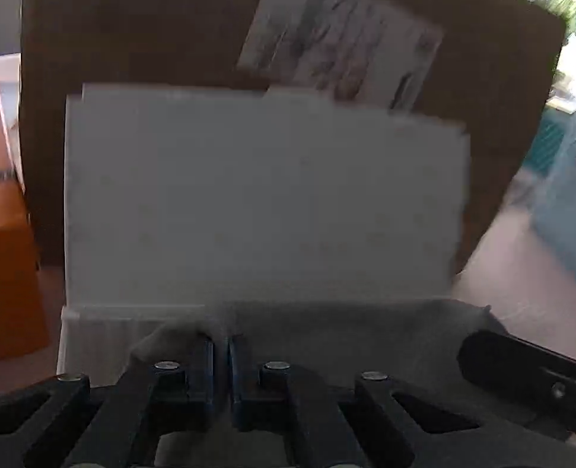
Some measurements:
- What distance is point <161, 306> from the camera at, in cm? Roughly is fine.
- approx. 20 cm
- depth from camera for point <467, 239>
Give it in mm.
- approx. 418 mm
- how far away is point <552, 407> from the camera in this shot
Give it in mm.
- approx. 141 mm
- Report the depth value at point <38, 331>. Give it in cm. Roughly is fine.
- approx. 25 cm
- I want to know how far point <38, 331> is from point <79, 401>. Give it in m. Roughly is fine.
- approx. 0.21 m
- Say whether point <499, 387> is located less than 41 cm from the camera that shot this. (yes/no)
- yes
